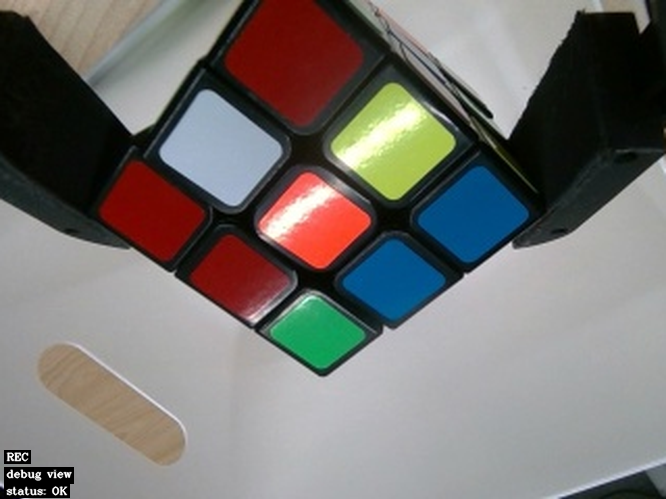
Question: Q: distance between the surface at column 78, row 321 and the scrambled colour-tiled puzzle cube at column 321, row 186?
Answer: 20.2cm.

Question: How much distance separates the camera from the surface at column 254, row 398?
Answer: 28.5cm.

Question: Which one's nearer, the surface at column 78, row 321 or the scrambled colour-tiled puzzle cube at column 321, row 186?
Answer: The scrambled colour-tiled puzzle cube at column 321, row 186.

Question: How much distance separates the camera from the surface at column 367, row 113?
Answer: 6.8cm.

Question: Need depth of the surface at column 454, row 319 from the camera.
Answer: 24.2cm.

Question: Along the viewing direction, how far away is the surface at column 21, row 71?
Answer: 7.4cm.

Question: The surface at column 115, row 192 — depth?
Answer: 8.0cm.

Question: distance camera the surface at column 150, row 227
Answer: 8.3cm.

